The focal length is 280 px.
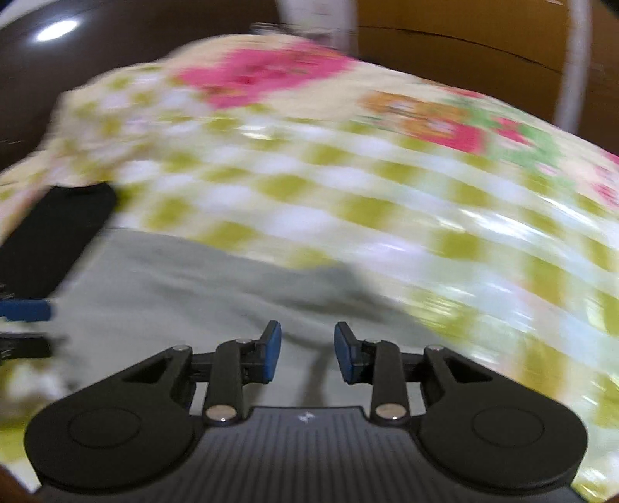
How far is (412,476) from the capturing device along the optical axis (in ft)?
0.12

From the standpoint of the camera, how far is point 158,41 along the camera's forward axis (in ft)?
2.20

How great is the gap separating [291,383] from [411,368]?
0.385 ft

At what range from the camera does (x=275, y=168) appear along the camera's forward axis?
397 millimetres

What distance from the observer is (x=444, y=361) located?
0.07m

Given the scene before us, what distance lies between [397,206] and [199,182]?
0.882ft

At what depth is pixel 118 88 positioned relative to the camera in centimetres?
51.2

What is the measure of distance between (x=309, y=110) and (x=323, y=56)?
1.982ft

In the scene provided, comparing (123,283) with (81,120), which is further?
(81,120)

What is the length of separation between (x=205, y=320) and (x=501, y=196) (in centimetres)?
39.5

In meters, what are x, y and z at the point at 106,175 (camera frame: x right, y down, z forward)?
(-0.355, -0.149, 0.411)

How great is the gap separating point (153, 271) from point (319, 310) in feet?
0.56

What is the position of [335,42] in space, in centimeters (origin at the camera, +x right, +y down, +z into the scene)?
(18.8, -130.0, 136.8)

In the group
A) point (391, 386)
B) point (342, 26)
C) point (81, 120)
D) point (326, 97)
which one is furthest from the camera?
point (342, 26)

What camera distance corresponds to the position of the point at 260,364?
0.09 m

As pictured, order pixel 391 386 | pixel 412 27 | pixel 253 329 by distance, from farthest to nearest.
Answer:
pixel 412 27, pixel 253 329, pixel 391 386

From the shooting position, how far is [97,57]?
529 millimetres

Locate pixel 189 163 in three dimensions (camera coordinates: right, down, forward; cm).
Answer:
(-19.5, -16.2, 44.2)

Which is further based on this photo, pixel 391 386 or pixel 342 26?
pixel 342 26

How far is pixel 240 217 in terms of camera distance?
0.31m

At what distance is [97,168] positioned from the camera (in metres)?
0.42

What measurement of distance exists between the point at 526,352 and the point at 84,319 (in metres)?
0.42

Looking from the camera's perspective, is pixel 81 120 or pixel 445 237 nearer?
pixel 445 237
